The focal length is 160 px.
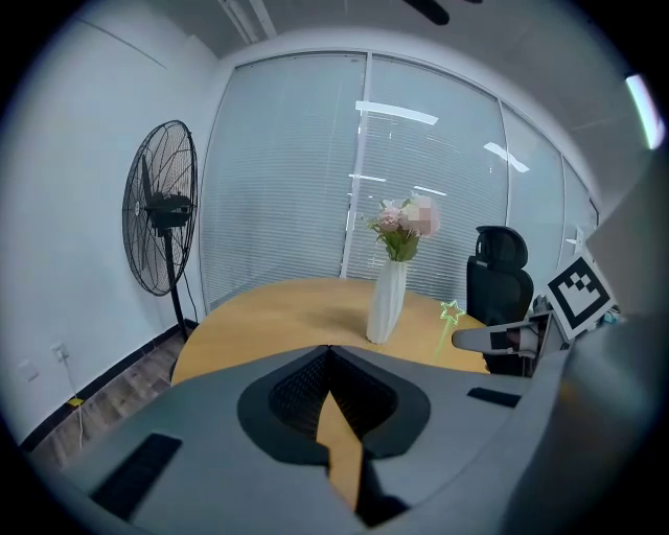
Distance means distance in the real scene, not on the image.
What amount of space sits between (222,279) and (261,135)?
3.481 ft

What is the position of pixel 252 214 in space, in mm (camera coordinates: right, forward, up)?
(-521, 928, 341)

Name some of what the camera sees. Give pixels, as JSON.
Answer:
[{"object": "standing fan", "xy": [159, 214]}]

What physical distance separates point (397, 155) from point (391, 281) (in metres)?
0.869

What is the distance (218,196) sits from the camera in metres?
0.916

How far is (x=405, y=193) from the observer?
83.2cm

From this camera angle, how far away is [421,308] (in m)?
0.614

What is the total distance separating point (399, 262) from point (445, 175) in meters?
0.906

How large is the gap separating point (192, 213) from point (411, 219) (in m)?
0.621

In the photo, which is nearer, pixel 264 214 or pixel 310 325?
pixel 310 325

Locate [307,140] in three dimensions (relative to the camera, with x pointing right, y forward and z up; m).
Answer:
(-0.154, 0.801, 0.771)

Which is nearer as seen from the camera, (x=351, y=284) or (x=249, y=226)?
(x=351, y=284)

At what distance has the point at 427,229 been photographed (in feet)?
0.911

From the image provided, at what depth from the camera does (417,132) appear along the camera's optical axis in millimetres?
729

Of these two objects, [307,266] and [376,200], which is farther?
[307,266]

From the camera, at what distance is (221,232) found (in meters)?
0.973

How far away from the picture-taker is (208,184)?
0.900m

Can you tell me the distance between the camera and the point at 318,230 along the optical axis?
0.920 metres
